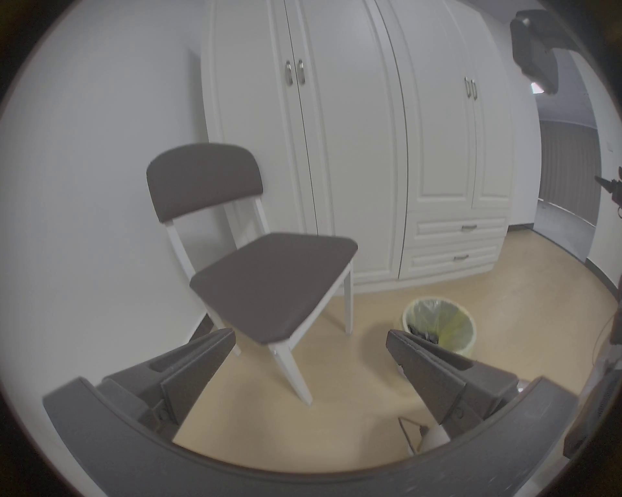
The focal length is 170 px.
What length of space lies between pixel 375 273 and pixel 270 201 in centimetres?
60.7

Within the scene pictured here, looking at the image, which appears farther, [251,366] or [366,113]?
[251,366]

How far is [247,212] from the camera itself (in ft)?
2.284

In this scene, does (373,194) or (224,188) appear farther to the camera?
(373,194)

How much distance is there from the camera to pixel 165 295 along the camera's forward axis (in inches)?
20.37

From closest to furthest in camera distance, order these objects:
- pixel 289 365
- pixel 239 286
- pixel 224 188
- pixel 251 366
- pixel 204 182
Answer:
pixel 289 365 < pixel 239 286 < pixel 204 182 < pixel 224 188 < pixel 251 366

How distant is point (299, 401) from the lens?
1.454 ft

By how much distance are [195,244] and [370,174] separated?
33.13 inches

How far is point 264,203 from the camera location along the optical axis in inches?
26.58

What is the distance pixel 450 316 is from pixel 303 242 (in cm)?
54.3

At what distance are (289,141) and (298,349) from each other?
2.710 ft

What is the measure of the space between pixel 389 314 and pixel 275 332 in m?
0.681

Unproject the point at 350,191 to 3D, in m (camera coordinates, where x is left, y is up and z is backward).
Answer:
(-0.161, 0.232, -0.643)

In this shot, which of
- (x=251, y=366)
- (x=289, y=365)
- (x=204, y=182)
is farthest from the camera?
(x=251, y=366)

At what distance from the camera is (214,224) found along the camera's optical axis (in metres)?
0.856

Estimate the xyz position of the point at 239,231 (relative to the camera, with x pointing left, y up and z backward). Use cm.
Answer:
(32.6, 8.0, -73.9)

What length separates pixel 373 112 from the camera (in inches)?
19.64

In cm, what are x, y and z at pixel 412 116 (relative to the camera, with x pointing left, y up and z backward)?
(-40.0, 52.1, -48.8)

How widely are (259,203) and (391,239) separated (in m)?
0.598

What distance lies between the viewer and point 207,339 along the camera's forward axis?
0.073 meters

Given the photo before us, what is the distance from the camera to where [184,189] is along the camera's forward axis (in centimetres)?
37.6

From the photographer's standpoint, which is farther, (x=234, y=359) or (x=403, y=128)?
(x=234, y=359)

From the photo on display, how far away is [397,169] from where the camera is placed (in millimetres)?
590
